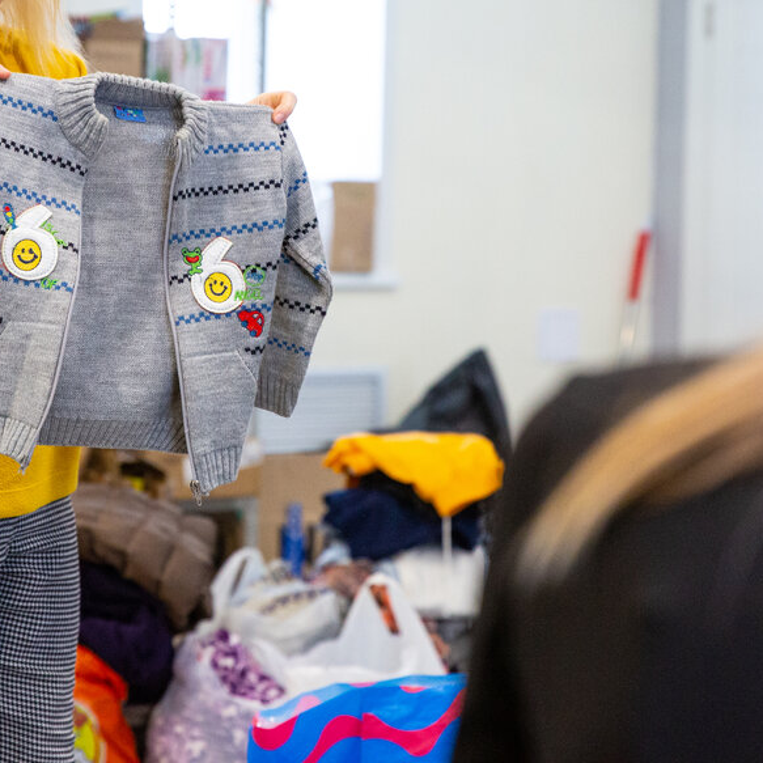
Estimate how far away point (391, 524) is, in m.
3.06
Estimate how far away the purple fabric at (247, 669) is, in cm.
259.2
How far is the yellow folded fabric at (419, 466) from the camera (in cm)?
306.6
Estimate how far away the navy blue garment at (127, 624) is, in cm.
264.3
